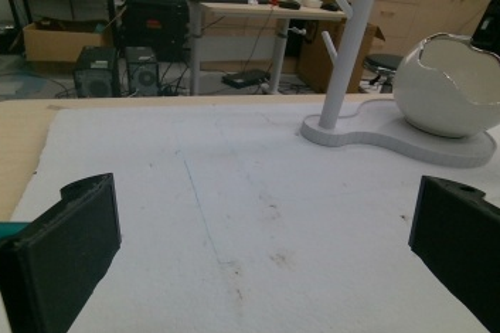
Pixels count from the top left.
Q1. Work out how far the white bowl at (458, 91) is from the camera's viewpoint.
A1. Around 32.7 centimetres

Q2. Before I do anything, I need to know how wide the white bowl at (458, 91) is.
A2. Around 12.4 centimetres

